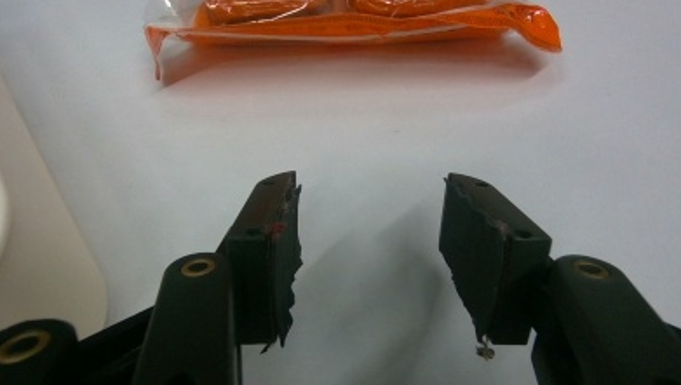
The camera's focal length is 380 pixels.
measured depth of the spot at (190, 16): 174 millimeters
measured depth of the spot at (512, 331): 74 millimeters
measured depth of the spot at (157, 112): 160 millimeters
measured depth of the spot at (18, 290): 75 millimeters
